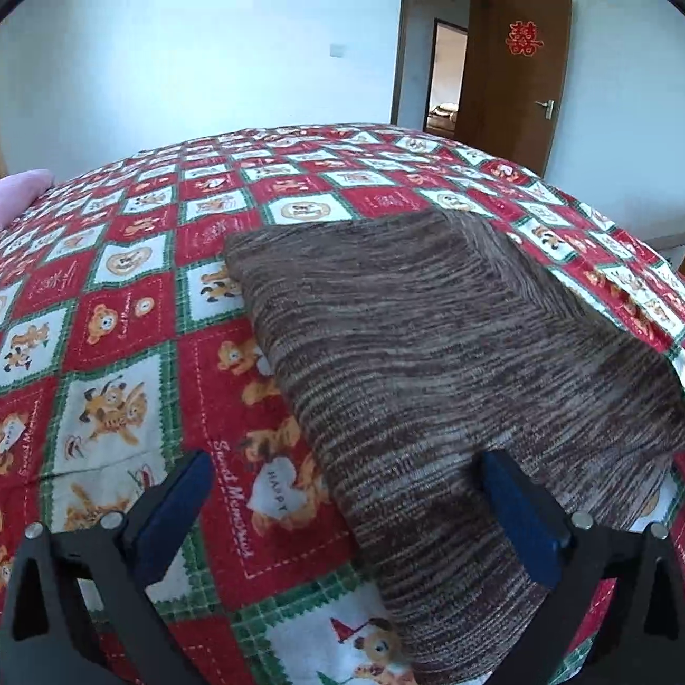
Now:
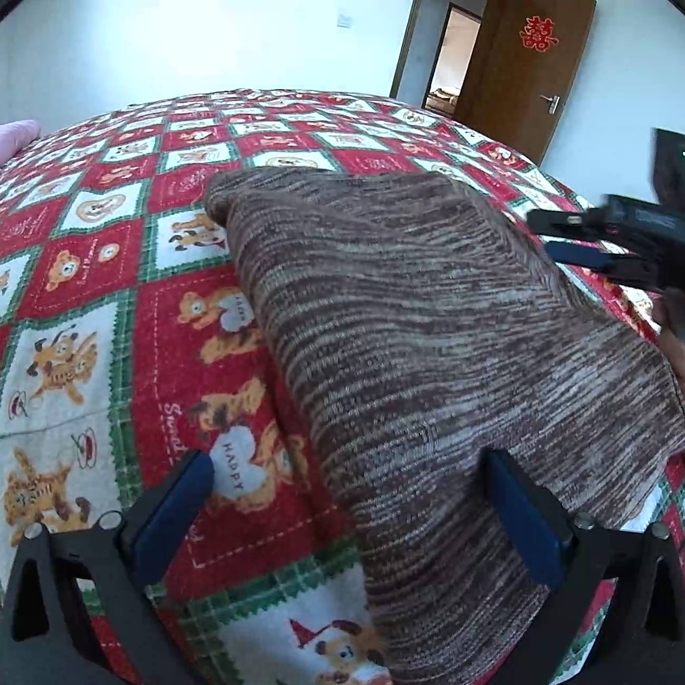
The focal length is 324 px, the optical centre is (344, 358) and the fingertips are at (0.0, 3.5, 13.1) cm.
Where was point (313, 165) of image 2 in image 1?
[320, 214]
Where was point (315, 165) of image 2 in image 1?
[323, 214]
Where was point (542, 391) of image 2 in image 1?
[532, 415]
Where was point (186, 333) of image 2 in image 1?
[227, 379]
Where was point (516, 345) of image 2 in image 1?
[504, 377]
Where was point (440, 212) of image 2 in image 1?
[432, 249]
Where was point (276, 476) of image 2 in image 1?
[316, 497]
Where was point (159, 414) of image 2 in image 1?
[209, 450]
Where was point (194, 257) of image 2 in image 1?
[226, 307]
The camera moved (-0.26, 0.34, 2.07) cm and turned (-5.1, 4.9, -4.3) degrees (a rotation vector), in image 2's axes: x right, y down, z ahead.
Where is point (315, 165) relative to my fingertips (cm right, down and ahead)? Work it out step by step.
Match in image 1: (323, 214)
Lens distortion: too large to triangulate
Depth by eye ~ 27.7 cm
Right of the camera ~ -2.8 cm
Down from the camera ~ -18.9 cm
From the fingertips = (right, down, depth) - fingertips = (-2.8, -18.9, 27.7) - (0.0, 3.5, 13.1) = (-2.8, -22.4, 14.6) cm
Between the fingers? no
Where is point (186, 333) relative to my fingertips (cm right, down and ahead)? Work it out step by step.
Match in image 1: (227, 379)
Lens distortion: too large to triangulate
Depth by eye ~ 14.4 cm
Right of the camera ~ -7.7 cm
Down from the camera ~ -1.2 cm
From the fingertips = (right, down, depth) - fingertips = (-7.7, -1.2, 14.4) - (0.0, 3.5, 13.1) = (-7.7, -4.7, 1.3) cm
Between the fingers? no
